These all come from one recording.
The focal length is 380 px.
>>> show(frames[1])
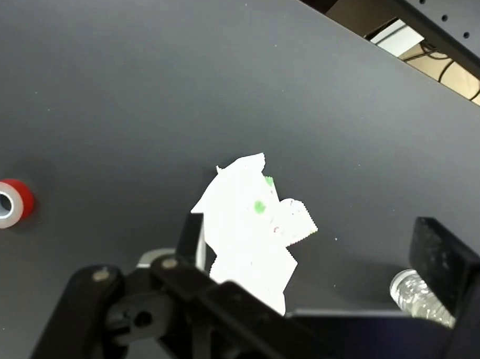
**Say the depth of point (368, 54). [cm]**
~42.1 cm

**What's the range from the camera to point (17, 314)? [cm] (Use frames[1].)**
~46.9 cm

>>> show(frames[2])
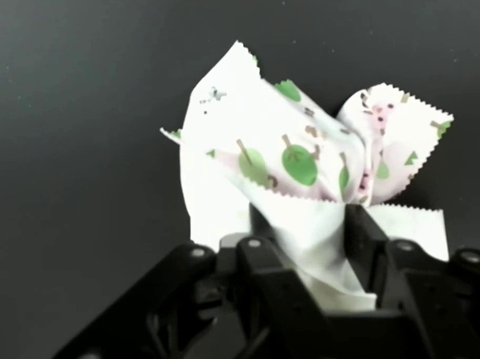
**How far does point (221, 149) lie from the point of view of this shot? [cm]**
~15.8 cm

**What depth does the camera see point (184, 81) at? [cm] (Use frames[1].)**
~42.3 cm

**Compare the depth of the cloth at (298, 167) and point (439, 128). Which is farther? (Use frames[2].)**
point (439, 128)

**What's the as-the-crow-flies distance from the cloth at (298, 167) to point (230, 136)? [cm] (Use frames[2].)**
~3.1 cm

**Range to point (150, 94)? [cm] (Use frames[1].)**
~42.4 cm

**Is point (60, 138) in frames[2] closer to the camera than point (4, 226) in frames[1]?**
yes

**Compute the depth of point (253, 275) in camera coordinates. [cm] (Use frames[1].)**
~45.9 cm

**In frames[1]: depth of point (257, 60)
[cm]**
~42.0 cm

